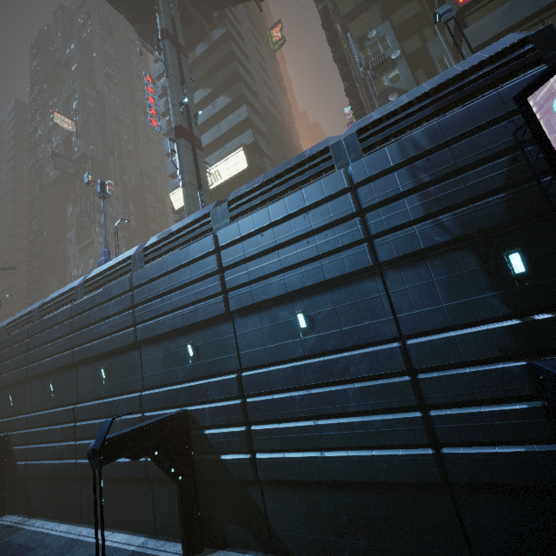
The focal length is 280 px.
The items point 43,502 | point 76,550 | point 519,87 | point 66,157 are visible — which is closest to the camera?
point 519,87

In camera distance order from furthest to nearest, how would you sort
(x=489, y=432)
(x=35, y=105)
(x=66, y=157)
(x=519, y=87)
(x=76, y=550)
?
(x=35, y=105), (x=66, y=157), (x=76, y=550), (x=519, y=87), (x=489, y=432)

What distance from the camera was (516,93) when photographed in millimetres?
7359

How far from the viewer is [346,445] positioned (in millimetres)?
8398

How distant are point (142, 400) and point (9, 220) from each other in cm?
7597

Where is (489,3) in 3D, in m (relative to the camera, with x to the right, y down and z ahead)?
(12.82, -16.61, 16.84)

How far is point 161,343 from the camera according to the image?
13.2m

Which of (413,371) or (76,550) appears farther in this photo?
(76,550)

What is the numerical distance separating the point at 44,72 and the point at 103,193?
6610 centimetres

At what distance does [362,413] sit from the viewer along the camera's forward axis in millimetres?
8477

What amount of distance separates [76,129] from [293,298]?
54.4m

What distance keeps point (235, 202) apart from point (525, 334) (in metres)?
10.8

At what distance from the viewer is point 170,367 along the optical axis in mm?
12734

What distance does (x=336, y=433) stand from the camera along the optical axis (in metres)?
8.58

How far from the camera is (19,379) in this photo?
19.6m

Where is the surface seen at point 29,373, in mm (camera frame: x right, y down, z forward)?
(-16910, 6545, 18953)

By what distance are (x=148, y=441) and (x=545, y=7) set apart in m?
28.7

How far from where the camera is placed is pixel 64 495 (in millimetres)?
15633

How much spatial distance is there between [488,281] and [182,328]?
11304 millimetres

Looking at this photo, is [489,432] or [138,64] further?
[138,64]

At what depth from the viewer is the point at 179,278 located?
1285 centimetres

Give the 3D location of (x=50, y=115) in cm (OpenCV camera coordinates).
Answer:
(-4201, -2996, 5141)
